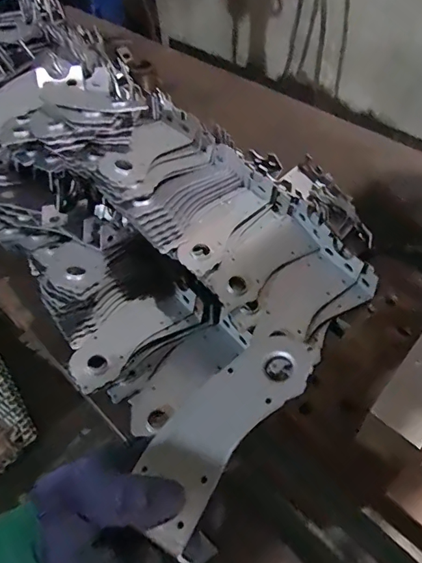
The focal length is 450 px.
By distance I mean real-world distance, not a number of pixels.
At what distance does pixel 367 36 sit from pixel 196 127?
907 millimetres

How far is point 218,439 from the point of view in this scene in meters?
0.355

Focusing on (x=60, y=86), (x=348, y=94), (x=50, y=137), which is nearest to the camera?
(x=50, y=137)

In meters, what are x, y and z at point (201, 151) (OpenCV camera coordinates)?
(-0.013, -0.183, 0.614)

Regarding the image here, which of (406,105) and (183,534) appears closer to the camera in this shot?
(183,534)

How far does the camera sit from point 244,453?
452mm

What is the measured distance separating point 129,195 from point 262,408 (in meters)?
0.282

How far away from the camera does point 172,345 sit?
0.597 metres

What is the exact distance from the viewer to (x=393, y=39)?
1.195 m

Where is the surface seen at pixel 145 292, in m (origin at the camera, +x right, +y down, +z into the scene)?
(-0.086, 0.011, 0.601)

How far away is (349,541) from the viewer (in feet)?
1.442

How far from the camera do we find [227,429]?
1.172 feet

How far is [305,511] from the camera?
1.487 feet

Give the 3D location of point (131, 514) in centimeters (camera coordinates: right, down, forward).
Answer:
(-5.1, 14.7, 31.8)

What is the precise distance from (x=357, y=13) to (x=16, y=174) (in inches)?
42.52

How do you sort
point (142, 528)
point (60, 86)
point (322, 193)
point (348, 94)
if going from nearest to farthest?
1. point (142, 528)
2. point (60, 86)
3. point (322, 193)
4. point (348, 94)

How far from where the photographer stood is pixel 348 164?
3.204 ft

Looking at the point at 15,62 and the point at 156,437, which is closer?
the point at 156,437

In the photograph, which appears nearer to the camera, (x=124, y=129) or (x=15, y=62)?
(x=124, y=129)

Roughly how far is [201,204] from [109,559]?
0.383 m

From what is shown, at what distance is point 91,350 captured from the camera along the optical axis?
0.547 m

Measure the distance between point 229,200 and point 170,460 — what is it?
14.09 inches

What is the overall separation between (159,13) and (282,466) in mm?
1846
